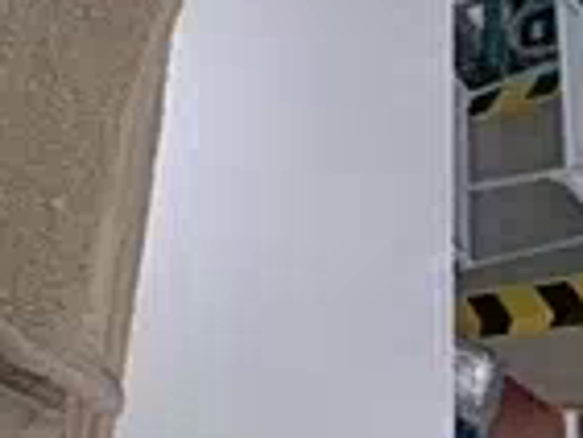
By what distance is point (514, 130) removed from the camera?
2.456m

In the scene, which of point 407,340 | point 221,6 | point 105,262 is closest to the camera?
point 105,262

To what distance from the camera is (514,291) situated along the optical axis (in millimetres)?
2256

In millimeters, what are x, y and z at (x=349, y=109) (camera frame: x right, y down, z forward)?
(29, -56, 456)

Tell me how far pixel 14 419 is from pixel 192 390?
0.290 ft

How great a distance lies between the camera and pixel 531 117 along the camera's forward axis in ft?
8.014

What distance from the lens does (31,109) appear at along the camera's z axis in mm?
267

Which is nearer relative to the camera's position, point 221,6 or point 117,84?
point 117,84

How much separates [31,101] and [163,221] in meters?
0.076

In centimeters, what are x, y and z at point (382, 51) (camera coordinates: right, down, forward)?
(5.0, -9.4, 50.1)

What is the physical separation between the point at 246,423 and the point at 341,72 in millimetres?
197

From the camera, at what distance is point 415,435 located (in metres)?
0.440

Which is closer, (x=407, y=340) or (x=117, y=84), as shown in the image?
(x=117, y=84)

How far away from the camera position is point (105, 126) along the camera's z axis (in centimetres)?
28.9

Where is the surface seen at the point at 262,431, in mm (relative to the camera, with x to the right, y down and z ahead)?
(-11, 82, 347)

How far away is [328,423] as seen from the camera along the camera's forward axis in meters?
0.385

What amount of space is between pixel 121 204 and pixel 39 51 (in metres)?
0.054

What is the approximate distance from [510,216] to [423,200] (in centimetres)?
190.1

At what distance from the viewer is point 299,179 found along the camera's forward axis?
406 millimetres

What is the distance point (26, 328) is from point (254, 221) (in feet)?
0.461

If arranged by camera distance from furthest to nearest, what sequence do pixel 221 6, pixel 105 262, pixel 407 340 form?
pixel 407 340
pixel 221 6
pixel 105 262

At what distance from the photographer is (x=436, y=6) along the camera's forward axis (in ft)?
1.882

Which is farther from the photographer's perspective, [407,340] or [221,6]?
[407,340]
